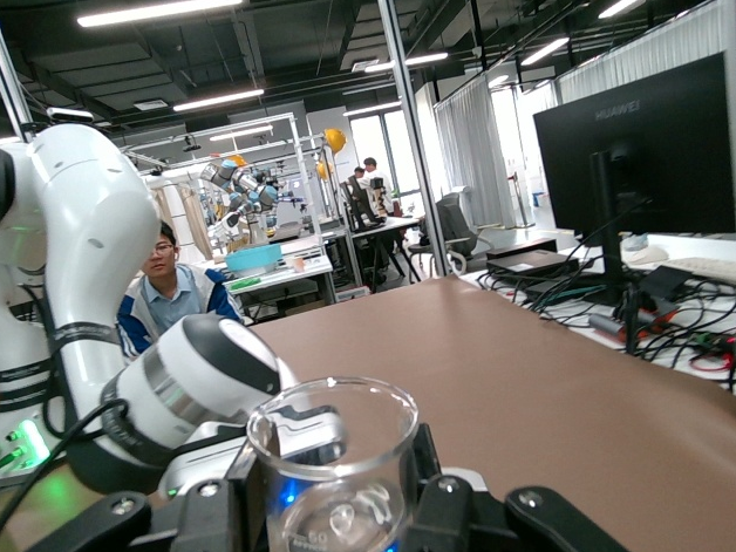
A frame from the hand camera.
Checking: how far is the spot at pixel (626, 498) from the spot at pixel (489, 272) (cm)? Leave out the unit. 102.7
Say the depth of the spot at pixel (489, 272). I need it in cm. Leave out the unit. 143.0
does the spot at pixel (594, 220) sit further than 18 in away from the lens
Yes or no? Yes
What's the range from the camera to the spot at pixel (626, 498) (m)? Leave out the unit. 0.438
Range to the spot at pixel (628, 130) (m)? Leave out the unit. 0.913
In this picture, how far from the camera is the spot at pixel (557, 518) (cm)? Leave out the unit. 9.9
